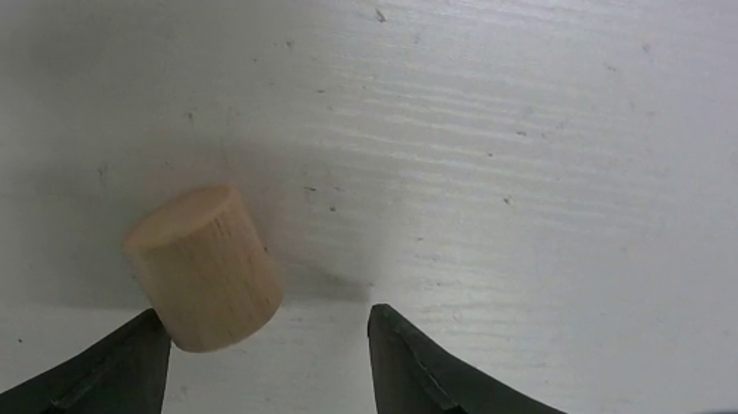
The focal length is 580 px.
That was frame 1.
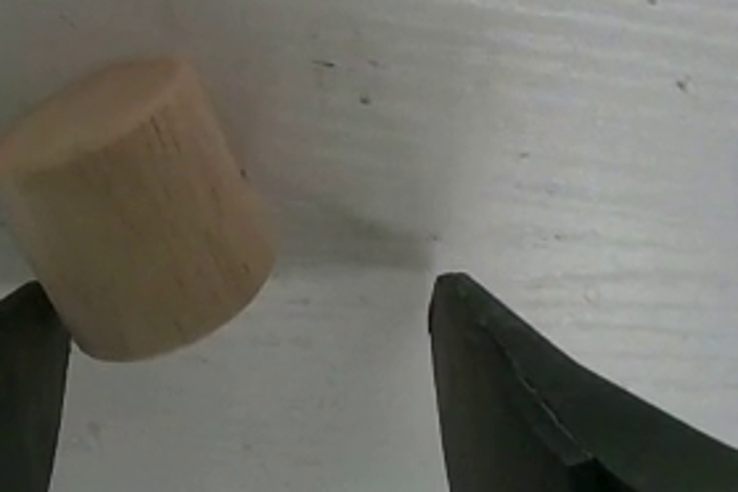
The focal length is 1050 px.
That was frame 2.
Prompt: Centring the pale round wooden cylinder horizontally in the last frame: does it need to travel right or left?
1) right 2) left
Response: 1

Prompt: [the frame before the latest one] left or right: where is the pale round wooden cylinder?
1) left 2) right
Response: 1

